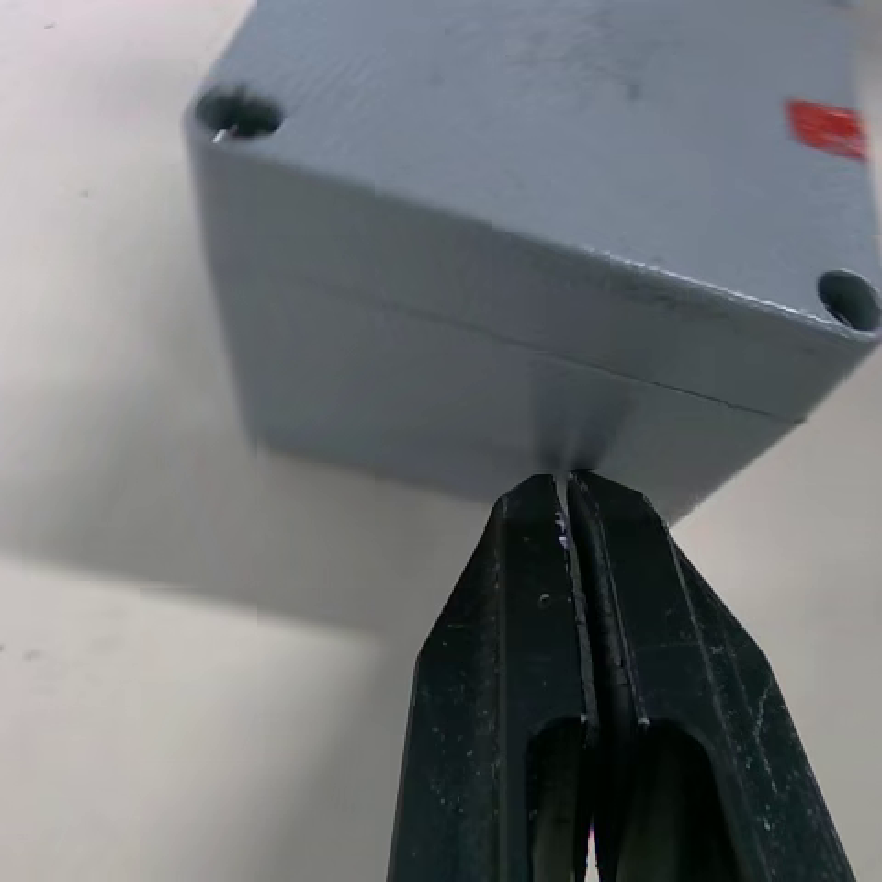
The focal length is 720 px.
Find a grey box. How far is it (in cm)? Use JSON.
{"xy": [522, 237], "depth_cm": 6.4}
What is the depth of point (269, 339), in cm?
8.1
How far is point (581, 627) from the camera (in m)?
0.065
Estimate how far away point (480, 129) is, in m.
0.069
